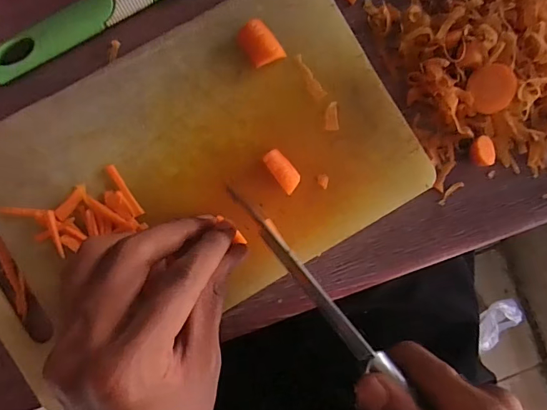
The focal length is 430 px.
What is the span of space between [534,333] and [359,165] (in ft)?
3.377

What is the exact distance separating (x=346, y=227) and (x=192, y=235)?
0.085m

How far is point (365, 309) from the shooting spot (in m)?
0.357

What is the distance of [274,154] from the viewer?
0.226m

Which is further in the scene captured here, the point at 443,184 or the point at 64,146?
the point at 443,184

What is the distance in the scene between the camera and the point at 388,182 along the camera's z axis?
0.779ft

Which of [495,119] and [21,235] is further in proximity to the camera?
[495,119]

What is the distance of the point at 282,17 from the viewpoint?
0.780 ft

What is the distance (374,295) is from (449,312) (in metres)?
0.064

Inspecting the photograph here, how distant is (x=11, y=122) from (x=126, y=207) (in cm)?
7.7

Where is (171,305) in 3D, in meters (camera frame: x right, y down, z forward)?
(-0.040, 0.040, 0.169)

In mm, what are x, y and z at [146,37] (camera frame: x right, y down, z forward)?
(-70, -92, 236)

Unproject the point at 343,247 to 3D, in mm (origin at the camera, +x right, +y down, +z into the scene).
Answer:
(40, 24, 244)

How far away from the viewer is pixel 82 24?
0.230 meters

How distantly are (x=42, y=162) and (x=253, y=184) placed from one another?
112mm

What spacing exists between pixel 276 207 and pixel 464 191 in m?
0.112

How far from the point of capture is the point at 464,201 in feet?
0.822

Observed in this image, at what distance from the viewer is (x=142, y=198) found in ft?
0.752

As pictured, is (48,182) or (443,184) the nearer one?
(48,182)

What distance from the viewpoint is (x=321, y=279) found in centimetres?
24.3

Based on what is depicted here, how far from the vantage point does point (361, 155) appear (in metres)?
0.236
